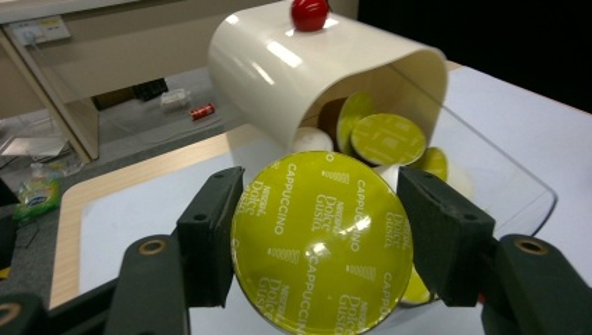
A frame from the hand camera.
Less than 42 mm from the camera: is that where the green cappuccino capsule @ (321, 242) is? Nope
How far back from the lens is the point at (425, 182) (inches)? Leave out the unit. 3.6
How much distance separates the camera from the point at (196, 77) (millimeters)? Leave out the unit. 2287
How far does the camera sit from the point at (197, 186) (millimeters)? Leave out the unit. 411
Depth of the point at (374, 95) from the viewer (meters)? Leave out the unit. 0.252
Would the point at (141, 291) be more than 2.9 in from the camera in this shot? Nope
